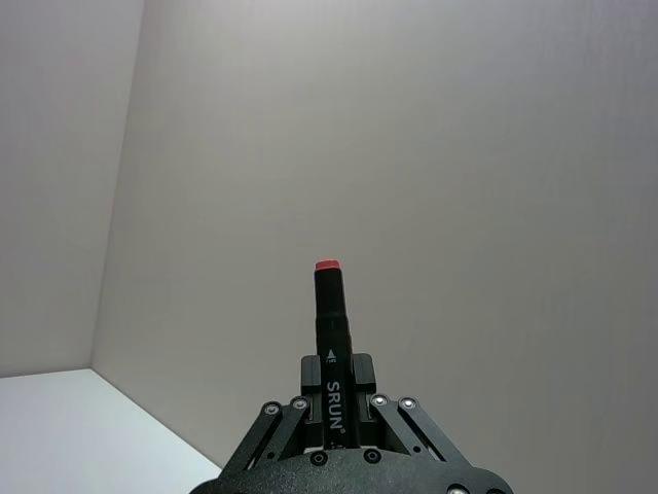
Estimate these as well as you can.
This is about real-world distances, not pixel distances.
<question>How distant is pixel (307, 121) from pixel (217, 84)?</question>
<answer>219 mm</answer>
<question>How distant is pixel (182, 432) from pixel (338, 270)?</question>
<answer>537 mm</answer>
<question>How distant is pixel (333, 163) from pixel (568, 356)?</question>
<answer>291 mm</answer>
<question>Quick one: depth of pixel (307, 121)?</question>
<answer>487 mm</answer>
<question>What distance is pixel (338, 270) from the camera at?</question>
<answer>168 mm</answer>
